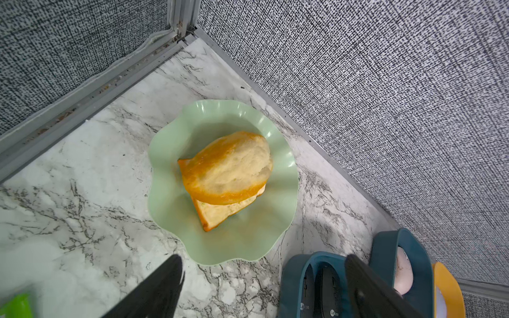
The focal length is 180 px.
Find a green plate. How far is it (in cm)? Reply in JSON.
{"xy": [242, 239], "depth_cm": 26.3}
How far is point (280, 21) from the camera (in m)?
0.325
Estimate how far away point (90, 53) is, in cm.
27.2
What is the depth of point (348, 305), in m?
0.328
